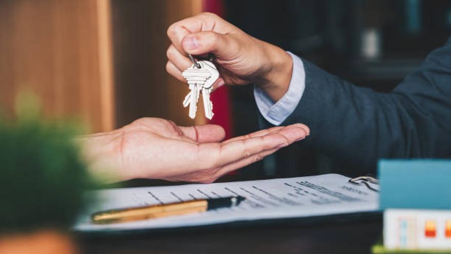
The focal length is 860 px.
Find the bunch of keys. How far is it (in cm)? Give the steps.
Pixel: (200, 84)
Opposite edges: (193, 118), (201, 60)
Span in pixels = sqrt((201 - 193)^2 + (118 - 60)^2) = 59 px
Real span ≈ 5.8 cm
Distance = focal length * real span / span in pixels = 860 * 5.8 / 59 = 84.5 cm
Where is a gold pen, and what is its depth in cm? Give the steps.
Pixel: (163, 210)
Opposite edges: (91, 219), (243, 199)
Span in pixels = sqrt((243 - 91)^2 + (219 - 199)^2) = 153 px
Real span ≈ 12.2 cm
Distance = focal length * real span / span in pixels = 860 * 12.2 / 153 = 68.6 cm
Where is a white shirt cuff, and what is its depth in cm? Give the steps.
Pixel: (287, 98)
Opposite edges: (266, 119), (303, 64)
Span in pixels = sqrt((303 - 266)^2 + (119 - 64)^2) = 66 px
Real span ≈ 7.7 cm
Distance = focal length * real span / span in pixels = 860 * 7.7 / 66 = 100.3 cm
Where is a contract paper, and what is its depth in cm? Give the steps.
Pixel: (250, 209)
Opposite edges: (80, 219), (377, 192)
Span in pixels = sqrt((377 - 80)^2 + (219 - 192)^2) = 298 px
Real span ≈ 25.8 cm
Distance = focal length * real span / span in pixels = 860 * 25.8 / 298 = 74.5 cm
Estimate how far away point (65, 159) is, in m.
0.538
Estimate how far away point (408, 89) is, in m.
1.118
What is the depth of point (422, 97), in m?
1.101
